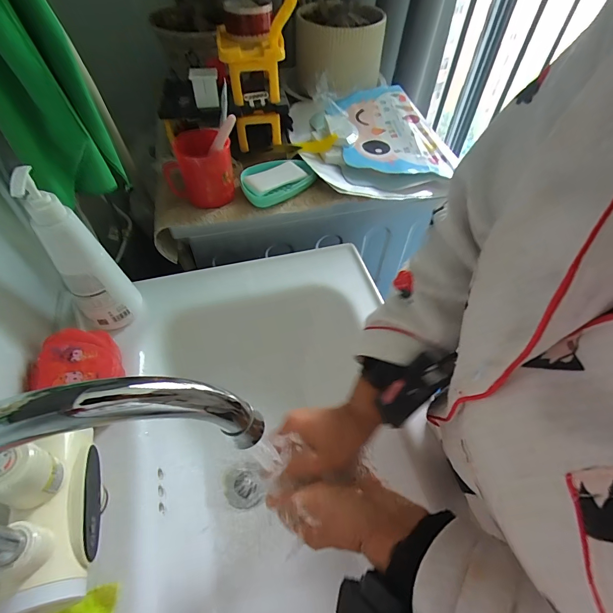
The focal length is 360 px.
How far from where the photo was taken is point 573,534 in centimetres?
15.3

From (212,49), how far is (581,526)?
2.788 ft

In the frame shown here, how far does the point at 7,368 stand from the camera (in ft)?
1.288

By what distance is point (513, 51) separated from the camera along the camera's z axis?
1.251 m

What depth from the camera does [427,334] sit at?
0.330 m

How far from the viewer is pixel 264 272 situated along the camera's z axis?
580 millimetres

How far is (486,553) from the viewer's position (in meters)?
0.262

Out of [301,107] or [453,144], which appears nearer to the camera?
[301,107]

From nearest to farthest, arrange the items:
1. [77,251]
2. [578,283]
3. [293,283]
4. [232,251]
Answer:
[578,283] < [77,251] < [293,283] < [232,251]

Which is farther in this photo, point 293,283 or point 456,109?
point 456,109

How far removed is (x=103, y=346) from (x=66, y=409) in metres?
0.308

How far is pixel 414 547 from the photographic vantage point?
27.8cm

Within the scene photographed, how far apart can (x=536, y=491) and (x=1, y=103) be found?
554 mm

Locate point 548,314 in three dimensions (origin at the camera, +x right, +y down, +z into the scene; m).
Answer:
(0.104, 0.003, 0.154)

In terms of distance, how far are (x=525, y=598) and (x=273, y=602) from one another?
328mm

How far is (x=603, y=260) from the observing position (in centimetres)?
13.8

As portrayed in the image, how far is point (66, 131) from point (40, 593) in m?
0.441

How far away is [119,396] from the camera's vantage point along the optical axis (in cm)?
17.1

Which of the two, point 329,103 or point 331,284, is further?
point 329,103

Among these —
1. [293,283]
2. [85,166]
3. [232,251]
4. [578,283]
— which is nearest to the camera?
[578,283]

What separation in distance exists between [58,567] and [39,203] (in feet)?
1.068

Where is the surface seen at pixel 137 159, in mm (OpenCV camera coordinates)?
(-435, -378, 920)

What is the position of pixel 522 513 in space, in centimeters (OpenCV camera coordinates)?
(11.1, 10.7, 18.4)
